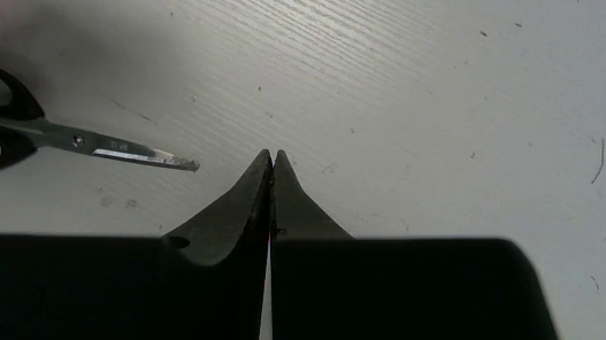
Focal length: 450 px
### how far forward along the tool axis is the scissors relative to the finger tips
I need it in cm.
Estimated 7.6 centimetres.

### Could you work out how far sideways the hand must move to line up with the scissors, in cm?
From here, 15.5 centimetres left.

